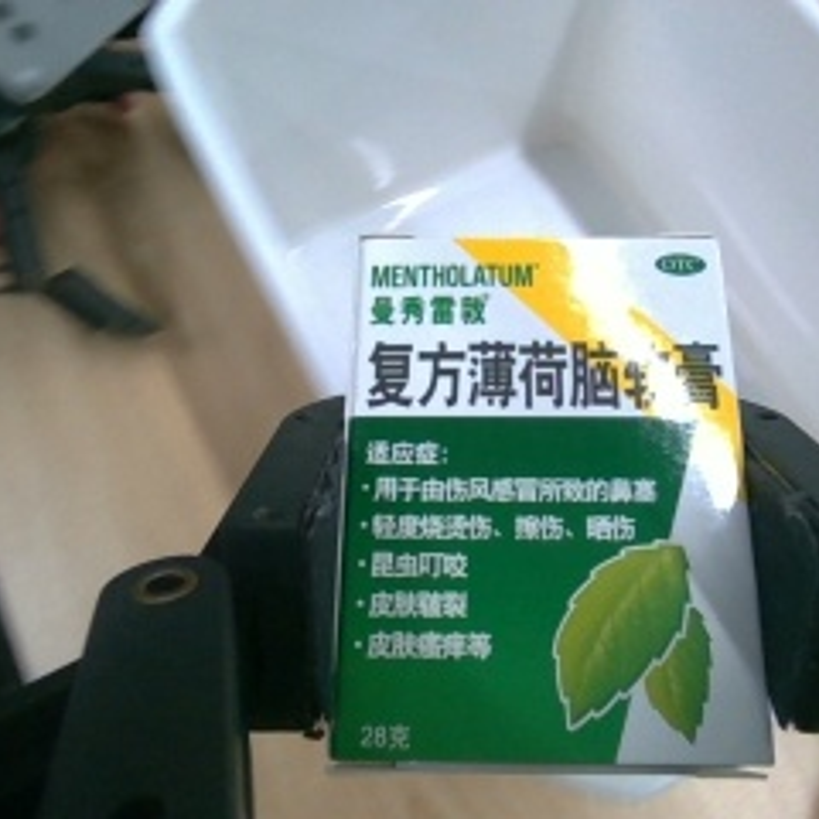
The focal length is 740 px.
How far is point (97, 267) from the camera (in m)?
0.324
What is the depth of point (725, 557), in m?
0.081
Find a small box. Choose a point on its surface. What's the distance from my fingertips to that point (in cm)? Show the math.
Where the fingertips would meet: pixel (521, 452), depth ≈ 11.2 cm
Small box: pixel (551, 626), depth ≈ 7.8 cm
Forward = object depth - fingertip depth = 7.8 - 11.2 = -3.4 cm
Right of the fingertips ≈ 0.0 cm
Down from the fingertips ≈ 1.6 cm
Straight-line distance = √(forward² + right² + down²) = √((-3.4)² + 0.0² + 1.6²) = 3.8 cm
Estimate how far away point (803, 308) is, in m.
0.282
